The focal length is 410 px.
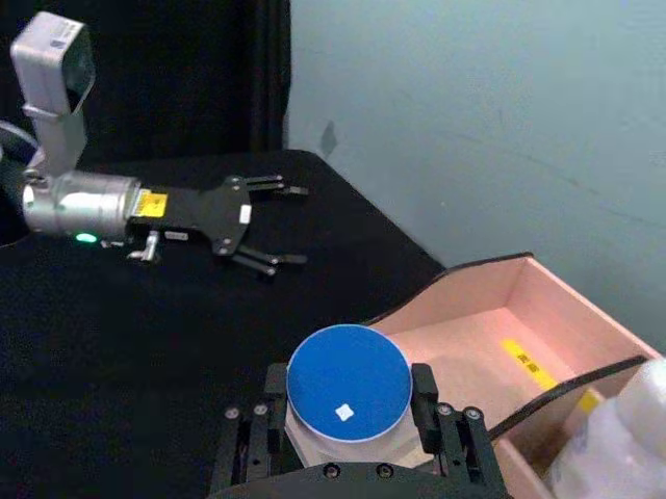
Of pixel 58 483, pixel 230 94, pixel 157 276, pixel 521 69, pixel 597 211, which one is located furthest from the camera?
pixel 230 94

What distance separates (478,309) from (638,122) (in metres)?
0.192

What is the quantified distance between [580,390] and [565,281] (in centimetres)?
19.0

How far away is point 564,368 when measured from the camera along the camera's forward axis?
30.8 centimetres

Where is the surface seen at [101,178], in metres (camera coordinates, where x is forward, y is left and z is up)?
(0.333, 0.187, 0.059)

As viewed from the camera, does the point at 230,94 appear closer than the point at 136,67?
No

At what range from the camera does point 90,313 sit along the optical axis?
42.1 cm

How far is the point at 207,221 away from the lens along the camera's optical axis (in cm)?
34.3

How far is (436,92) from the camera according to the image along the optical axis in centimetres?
50.9

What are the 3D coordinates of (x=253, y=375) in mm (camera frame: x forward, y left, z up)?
(378, 71, -117)

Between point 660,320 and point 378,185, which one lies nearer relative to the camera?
point 660,320

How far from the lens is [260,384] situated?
371mm

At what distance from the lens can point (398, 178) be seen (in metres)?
0.620

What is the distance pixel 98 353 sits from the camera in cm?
38.0

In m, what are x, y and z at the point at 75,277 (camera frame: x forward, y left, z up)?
(0.466, 0.292, -0.031)

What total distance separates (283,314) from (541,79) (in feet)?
1.139

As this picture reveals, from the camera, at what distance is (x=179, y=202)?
0.348m

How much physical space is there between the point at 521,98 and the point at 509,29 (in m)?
0.069

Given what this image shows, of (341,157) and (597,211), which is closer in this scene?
(597,211)

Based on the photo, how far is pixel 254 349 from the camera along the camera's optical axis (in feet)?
1.324

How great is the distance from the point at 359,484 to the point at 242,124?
3.074 feet

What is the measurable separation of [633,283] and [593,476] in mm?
220

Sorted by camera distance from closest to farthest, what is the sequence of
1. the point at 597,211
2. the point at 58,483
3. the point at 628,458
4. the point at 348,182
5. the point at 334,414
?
1. the point at 334,414
2. the point at 628,458
3. the point at 58,483
4. the point at 597,211
5. the point at 348,182
